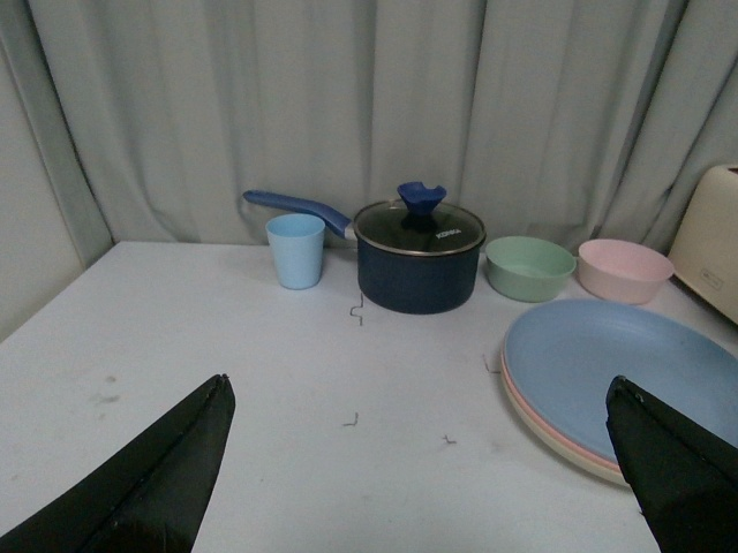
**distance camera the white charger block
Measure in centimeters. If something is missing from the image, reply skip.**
skip

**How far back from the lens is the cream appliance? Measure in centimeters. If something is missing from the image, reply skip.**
About 57.5 centimeters.

